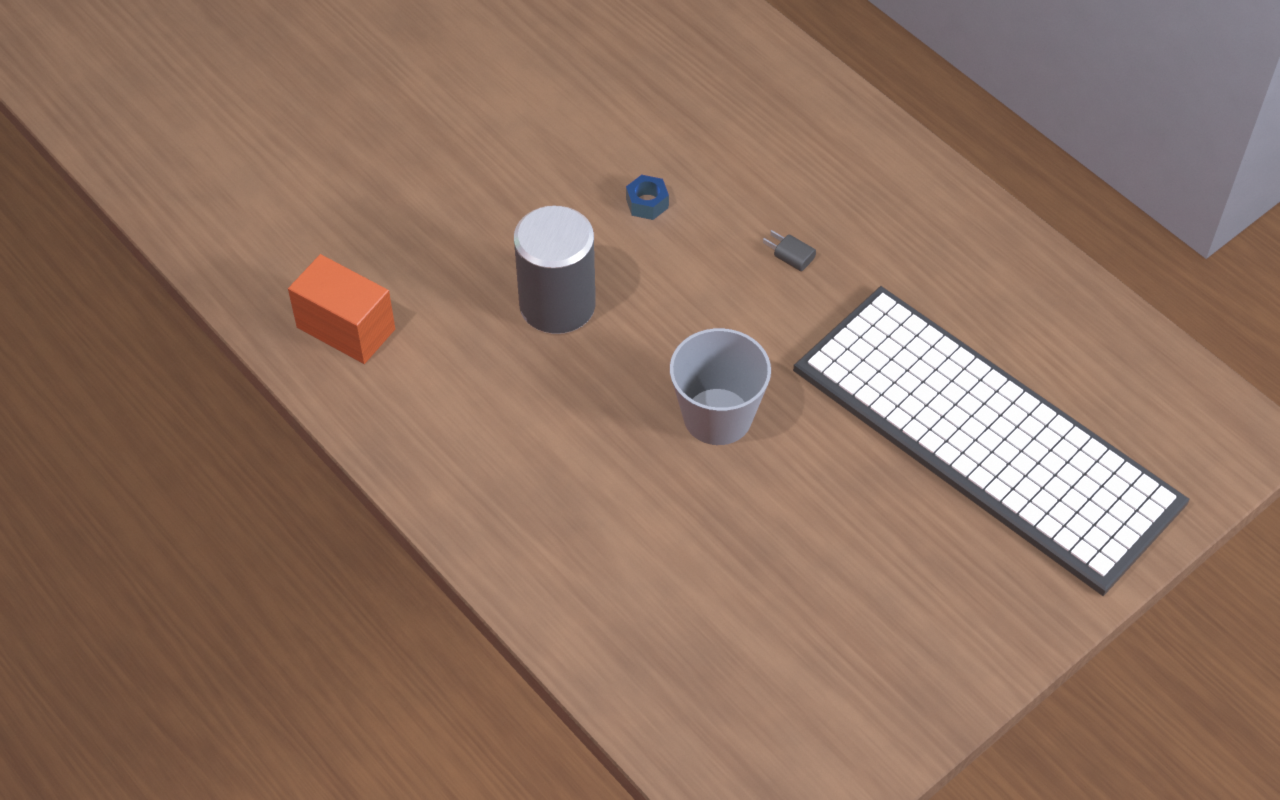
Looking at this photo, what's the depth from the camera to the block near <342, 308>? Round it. approx. 189 centimeters
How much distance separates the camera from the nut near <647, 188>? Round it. approx. 204 centimeters
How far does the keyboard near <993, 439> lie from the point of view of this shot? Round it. approx. 186 centimeters
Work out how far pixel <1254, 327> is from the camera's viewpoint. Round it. approx. 296 centimeters
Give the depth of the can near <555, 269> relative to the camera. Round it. approx. 186 centimeters
